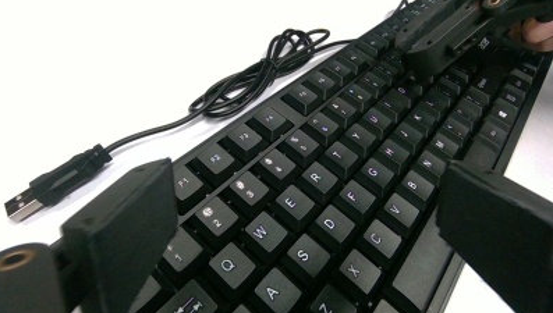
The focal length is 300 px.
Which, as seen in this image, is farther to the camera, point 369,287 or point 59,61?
point 59,61

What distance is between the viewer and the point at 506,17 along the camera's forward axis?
0.528ft

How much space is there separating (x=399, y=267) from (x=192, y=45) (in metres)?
0.203

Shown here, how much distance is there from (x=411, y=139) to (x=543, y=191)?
0.312 feet

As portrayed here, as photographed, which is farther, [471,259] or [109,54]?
[109,54]

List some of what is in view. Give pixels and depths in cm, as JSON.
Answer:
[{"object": "plug", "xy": [27, 201], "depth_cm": 13.4}]

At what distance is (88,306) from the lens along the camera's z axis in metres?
0.062

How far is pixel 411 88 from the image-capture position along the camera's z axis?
0.641 feet

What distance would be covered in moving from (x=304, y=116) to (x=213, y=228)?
8.2cm

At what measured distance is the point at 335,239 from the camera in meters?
0.127

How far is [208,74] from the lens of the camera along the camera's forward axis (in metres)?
0.210

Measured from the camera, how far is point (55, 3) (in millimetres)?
239

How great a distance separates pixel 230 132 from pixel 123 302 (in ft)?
0.313

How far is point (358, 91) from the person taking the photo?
18.5 cm

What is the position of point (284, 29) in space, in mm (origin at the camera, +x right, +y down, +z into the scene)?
(7, -109, 257)

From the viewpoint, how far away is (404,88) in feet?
0.638

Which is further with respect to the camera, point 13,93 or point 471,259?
point 13,93

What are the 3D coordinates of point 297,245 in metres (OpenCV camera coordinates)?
(0.008, 0.036, 0.123)
